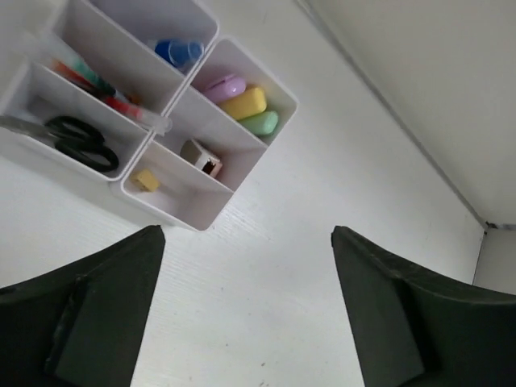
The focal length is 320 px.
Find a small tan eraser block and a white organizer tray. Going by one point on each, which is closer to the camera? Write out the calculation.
Small tan eraser block: pixel (143, 179), depth ≈ 31.5 cm
White organizer tray: pixel (108, 31), depth ≈ 23.5 cm
Depths: 23.5 < 31.5
Answer: white organizer tray
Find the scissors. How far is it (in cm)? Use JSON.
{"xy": [77, 140], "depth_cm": 27.3}
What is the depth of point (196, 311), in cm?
38.3
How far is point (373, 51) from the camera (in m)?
0.535
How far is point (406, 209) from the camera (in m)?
0.639
